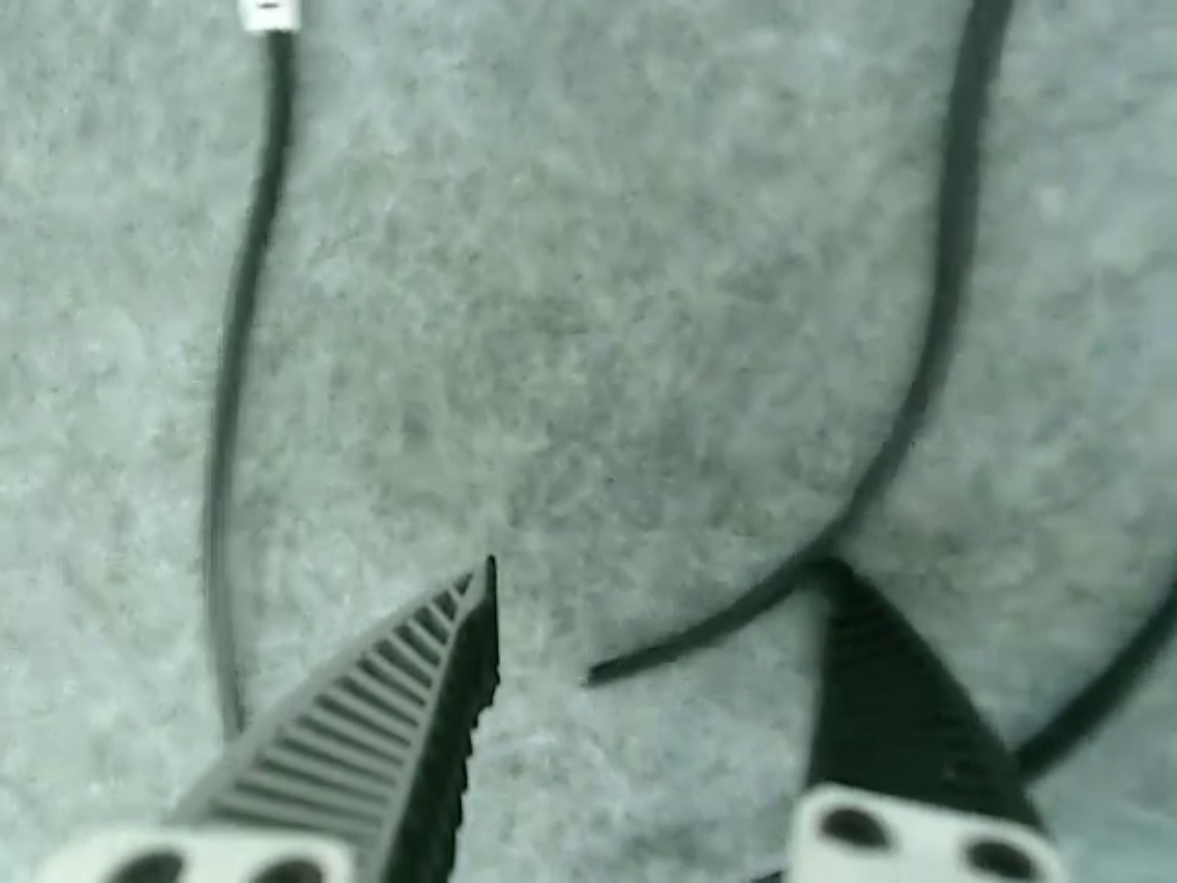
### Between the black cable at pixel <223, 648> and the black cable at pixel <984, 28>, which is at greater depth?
black cable at pixel <223, 648>

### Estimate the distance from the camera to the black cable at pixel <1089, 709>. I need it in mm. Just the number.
110

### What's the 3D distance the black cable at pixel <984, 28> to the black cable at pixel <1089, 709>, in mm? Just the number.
89

